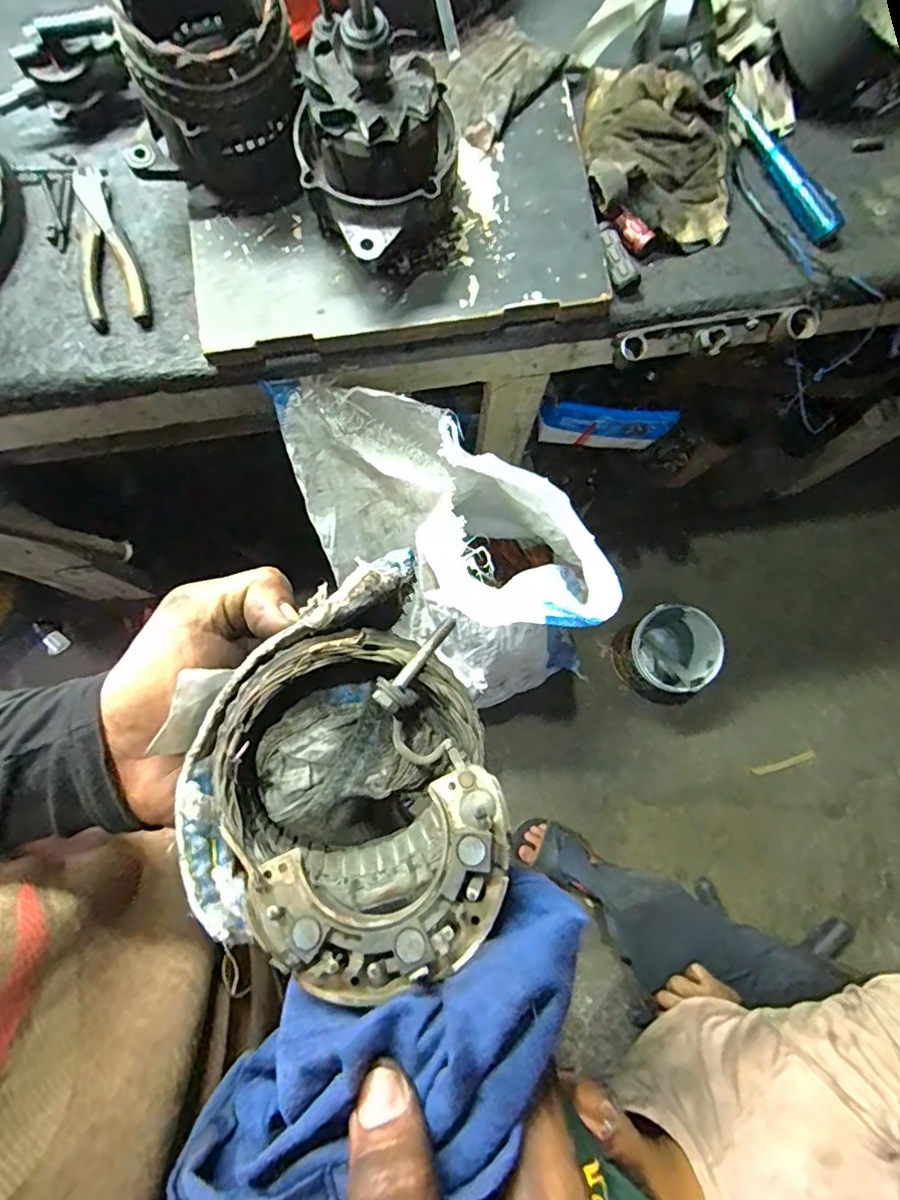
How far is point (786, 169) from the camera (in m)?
0.549
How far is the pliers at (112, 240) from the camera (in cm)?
53.7
